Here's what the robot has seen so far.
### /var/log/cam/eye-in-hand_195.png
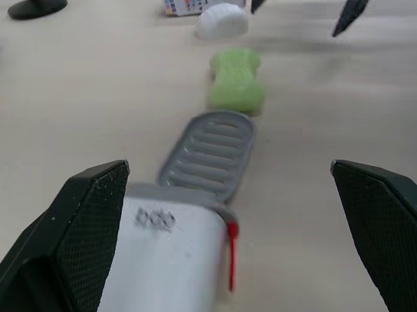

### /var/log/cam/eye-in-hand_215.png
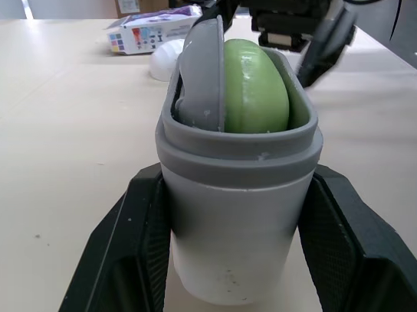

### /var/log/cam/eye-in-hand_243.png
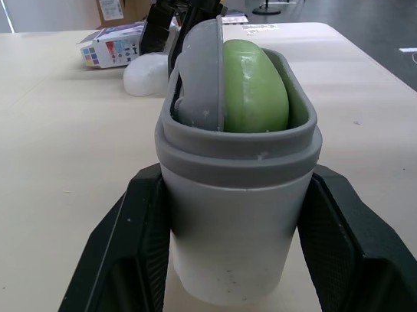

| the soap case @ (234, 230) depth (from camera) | 7.2 cm. |
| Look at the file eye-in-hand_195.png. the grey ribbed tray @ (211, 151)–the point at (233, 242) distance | 8.1 cm. |
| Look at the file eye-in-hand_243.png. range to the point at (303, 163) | 6.8 cm. |
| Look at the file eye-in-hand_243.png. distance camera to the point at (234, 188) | 6.6 cm. |
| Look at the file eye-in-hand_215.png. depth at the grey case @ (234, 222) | 7.3 cm. |
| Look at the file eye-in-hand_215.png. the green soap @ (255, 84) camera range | 7.6 cm. |
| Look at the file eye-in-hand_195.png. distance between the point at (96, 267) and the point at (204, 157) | 15.9 cm. |
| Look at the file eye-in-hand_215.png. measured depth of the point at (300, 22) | 22.8 cm. |
